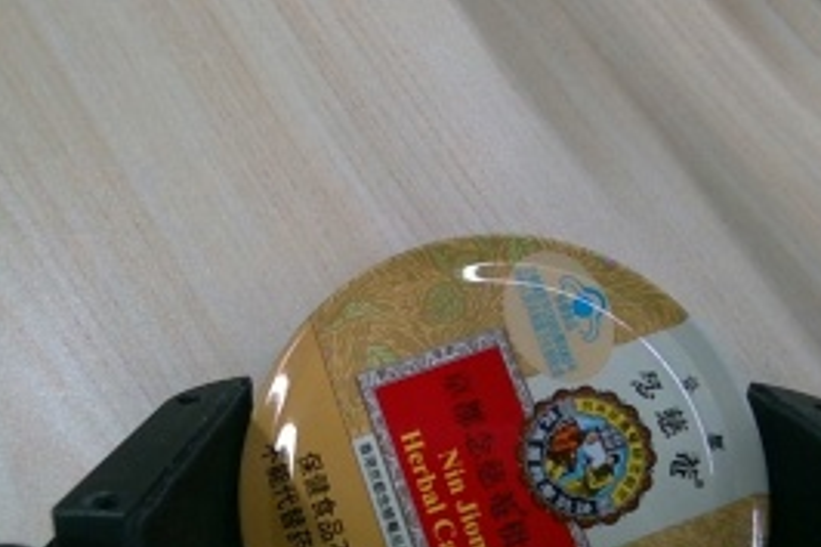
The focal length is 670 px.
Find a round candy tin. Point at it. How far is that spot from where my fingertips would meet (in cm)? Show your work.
Where the fingertips would meet: pixel (480, 406), depth ≈ 11.2 cm
Round candy tin: pixel (504, 468), depth ≈ 7.6 cm
Ahead = object depth - fingertip depth = 7.6 - 11.2 = -3.6 cm
Right of the fingertips ≈ 0.0 cm
Down from the fingertips ≈ 0.5 cm
Total distance = √(ahead² + right² + down²) = √((-3.6)² + 0.0² + 0.5²) = 3.6 cm
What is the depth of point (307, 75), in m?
0.126
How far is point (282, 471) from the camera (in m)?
0.075
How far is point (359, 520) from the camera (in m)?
0.074
